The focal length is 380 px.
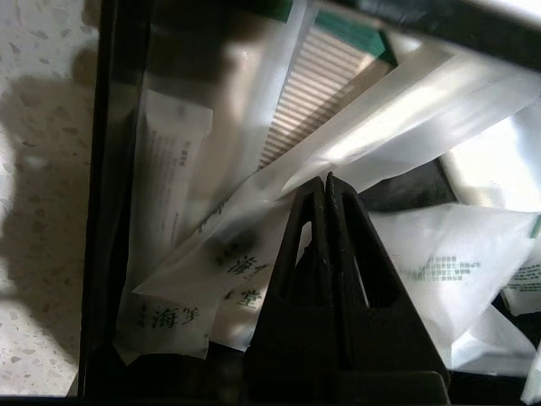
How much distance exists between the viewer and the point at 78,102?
0.416 feet

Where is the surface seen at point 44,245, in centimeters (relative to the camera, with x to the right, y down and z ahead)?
(-8.5, 1.6, 14.7)

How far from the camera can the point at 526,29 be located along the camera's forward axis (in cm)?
6.5

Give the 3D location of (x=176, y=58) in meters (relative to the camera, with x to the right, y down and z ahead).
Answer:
(-0.027, -0.042, 0.112)

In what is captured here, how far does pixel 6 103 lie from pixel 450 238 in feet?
0.527

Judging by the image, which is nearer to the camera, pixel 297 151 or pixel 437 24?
pixel 437 24

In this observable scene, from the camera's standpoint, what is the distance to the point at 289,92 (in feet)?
0.421

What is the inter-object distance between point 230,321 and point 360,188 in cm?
7.8

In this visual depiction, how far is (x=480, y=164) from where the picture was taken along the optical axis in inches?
5.41

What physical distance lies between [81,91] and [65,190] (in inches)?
1.43

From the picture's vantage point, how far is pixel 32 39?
0.119 meters

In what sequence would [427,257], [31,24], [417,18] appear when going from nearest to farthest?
[417,18] → [31,24] → [427,257]

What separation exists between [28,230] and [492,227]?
17.5 cm

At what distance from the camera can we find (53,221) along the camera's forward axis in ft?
0.470

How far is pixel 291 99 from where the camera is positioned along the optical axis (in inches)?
5.09

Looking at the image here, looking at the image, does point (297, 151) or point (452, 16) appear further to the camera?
point (297, 151)

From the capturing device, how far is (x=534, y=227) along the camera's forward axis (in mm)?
146
